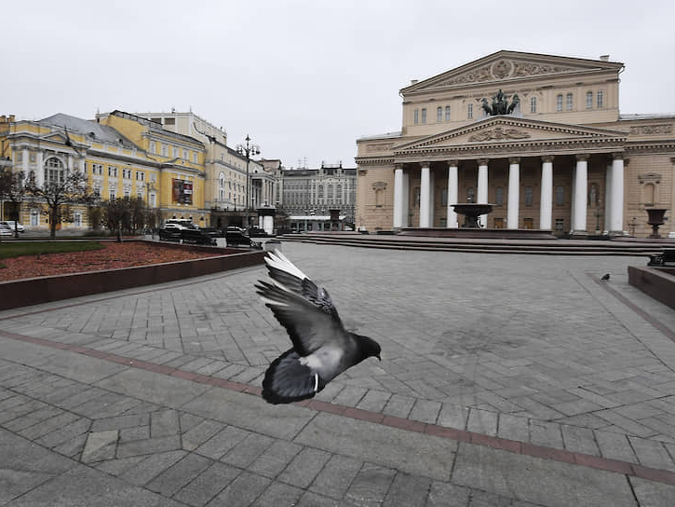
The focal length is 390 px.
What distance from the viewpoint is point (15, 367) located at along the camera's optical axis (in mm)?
4319

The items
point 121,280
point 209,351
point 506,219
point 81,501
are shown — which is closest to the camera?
point 81,501

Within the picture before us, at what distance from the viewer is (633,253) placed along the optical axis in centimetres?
2209

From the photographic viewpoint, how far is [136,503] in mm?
2275

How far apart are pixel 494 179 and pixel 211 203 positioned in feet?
177

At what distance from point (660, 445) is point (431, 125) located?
5755 cm

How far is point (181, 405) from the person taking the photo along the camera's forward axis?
3.48 metres

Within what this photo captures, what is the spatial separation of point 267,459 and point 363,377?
1.70m

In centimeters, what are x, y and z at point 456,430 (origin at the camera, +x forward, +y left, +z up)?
(316, -97, -144)

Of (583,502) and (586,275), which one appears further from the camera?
(586,275)

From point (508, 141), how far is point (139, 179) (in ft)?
186

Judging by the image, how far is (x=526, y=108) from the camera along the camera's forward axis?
2011 inches

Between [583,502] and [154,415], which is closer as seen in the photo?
[583,502]

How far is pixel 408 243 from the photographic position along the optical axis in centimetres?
2636

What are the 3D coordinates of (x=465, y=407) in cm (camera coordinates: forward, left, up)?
(356, -117, -142)

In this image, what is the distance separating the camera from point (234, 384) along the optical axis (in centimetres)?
396

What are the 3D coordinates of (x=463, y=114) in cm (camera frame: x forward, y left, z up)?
(5390, -1744, 1933)

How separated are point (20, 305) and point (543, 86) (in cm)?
5811

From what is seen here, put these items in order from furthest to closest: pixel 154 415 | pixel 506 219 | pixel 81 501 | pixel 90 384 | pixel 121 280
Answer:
pixel 506 219 → pixel 121 280 → pixel 90 384 → pixel 154 415 → pixel 81 501

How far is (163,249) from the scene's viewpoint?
17.0 m

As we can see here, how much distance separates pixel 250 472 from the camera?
100 inches

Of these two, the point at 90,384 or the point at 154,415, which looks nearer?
the point at 154,415

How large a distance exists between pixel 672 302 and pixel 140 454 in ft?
32.2
